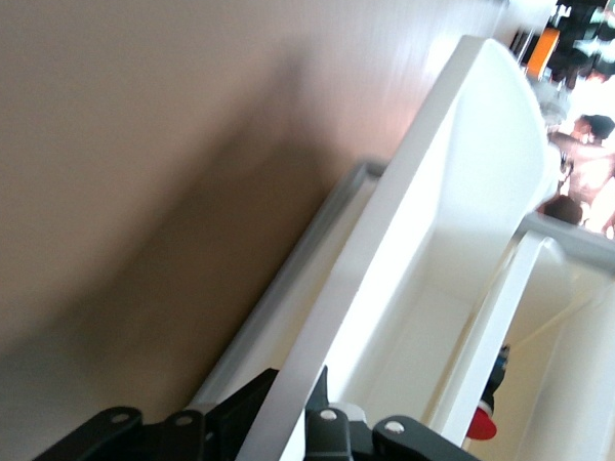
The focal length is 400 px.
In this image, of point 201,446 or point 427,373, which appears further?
point 427,373

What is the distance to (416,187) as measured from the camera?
229 mm

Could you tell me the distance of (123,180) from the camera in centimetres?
14.9

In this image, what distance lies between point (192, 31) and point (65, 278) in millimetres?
102

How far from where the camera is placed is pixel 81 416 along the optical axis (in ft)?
0.61

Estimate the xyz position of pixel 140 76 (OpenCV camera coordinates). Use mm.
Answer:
(-57, -53, 137)

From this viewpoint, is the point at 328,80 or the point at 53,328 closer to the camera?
the point at 53,328

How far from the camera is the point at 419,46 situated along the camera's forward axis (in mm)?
349

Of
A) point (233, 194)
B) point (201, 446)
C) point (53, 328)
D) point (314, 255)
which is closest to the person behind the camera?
point (201, 446)

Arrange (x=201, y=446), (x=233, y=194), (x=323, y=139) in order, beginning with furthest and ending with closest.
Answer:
(x=323, y=139) → (x=233, y=194) → (x=201, y=446)

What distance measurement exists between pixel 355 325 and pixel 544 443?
0.18 m

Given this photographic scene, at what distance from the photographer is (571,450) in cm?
23.5

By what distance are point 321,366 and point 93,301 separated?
0.329ft

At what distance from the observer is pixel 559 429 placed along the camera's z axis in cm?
26.5

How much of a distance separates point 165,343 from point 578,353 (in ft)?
0.94

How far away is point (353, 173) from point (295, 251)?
0.276 feet

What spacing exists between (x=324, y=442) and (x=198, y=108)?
133 millimetres

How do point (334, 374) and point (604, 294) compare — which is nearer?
point (334, 374)

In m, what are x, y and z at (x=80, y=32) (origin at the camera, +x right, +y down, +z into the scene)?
(-0.065, -0.057, 0.115)

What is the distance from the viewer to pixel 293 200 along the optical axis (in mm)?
274

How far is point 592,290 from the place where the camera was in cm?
29.7

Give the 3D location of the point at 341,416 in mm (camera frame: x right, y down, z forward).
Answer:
(10, 55, 116)

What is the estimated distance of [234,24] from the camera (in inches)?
6.36
